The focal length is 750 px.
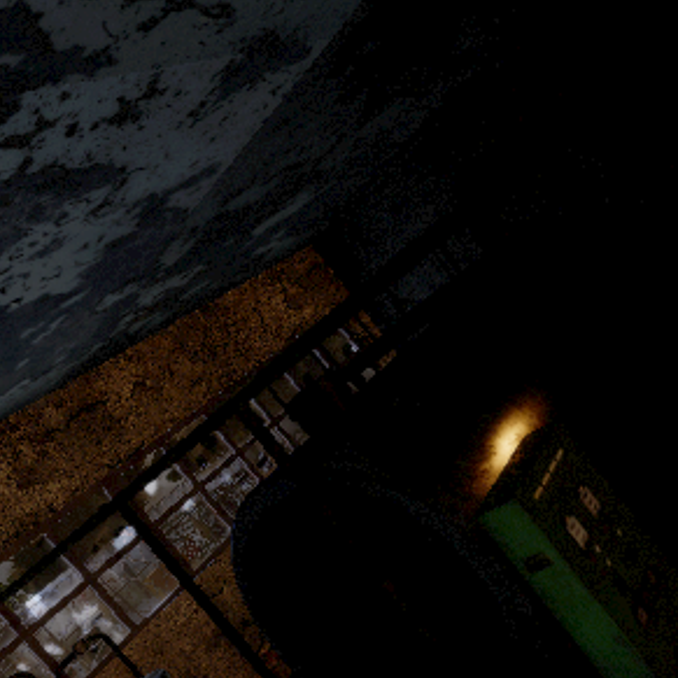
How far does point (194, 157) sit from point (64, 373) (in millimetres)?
6575

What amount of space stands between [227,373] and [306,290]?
3942 millimetres

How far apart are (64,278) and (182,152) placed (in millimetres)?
2201

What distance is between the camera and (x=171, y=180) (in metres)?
8.56

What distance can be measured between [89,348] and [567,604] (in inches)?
375

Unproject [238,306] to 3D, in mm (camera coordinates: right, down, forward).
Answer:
(-2272, -737, 18022)

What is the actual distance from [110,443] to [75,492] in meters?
1.18

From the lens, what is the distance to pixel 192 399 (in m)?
15.9

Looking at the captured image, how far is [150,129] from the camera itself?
6999 millimetres

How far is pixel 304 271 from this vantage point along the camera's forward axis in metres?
20.1

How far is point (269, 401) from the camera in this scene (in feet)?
103

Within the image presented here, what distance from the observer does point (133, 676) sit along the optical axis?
41.0 feet

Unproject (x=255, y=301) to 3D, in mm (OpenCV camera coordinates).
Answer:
(-1932, -869, 18418)

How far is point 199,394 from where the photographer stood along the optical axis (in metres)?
16.1

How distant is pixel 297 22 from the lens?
7.11 meters

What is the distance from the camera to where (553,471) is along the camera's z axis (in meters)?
6.53

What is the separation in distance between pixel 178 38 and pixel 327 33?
2422 millimetres

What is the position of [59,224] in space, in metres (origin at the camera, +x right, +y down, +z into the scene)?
(-2.64, -1.08, 7.52)
